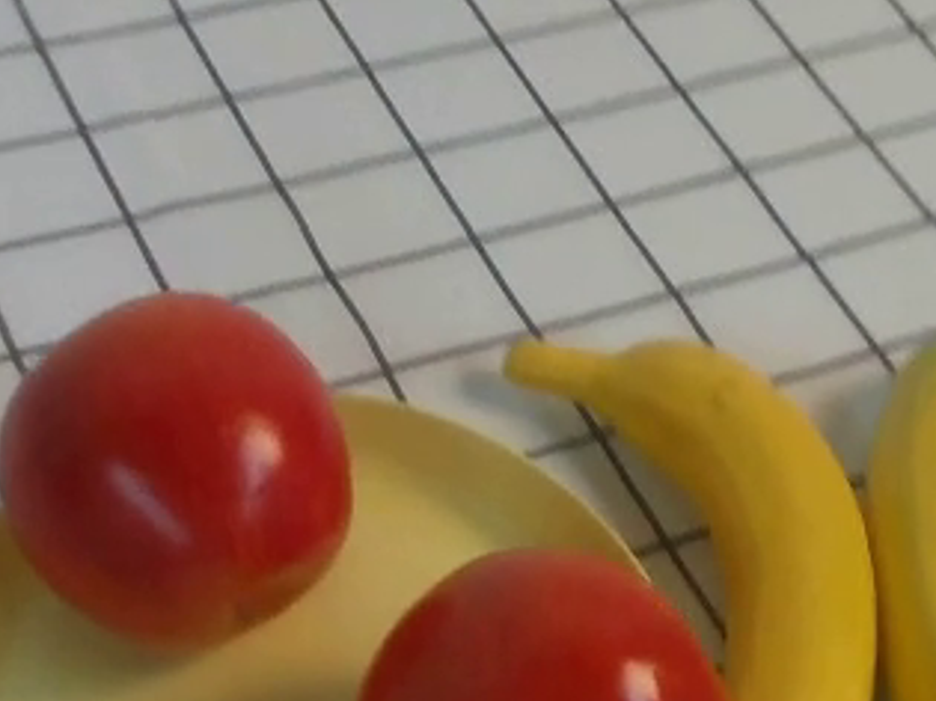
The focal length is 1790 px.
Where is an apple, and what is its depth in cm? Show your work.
Position in the image: (173, 461)
Edges: (55, 348), (301, 594)
Span in the image = sqrt((301 - 55)**2 + (594 - 348)**2) = 348 px
Real span ~ 8.0 cm
Distance = focal length * real span / span in the image = 1790 * 8.0 / 348 = 41.1 cm
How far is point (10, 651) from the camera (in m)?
0.442
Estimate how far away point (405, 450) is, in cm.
48.3
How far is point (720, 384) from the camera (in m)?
0.484
